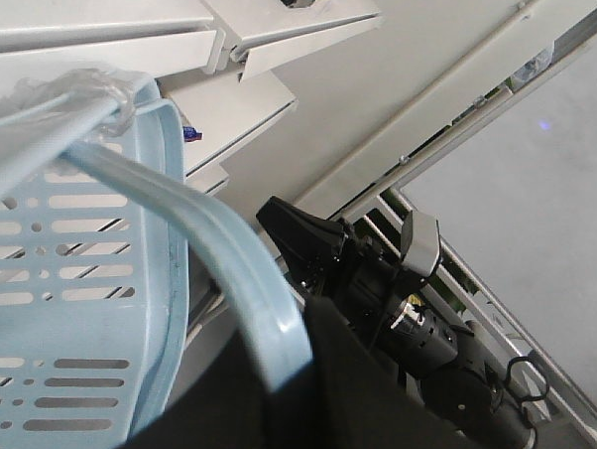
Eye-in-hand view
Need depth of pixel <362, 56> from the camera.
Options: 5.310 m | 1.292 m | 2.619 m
1.292 m
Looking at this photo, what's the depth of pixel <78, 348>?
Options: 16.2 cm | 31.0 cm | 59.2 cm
31.0 cm
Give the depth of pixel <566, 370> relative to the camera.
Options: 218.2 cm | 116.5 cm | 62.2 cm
116.5 cm
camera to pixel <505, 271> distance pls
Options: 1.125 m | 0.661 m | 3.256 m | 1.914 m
1.125 m
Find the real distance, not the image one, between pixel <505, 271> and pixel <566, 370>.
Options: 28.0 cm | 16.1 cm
28.0 cm
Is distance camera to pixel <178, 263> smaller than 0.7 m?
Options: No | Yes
Yes
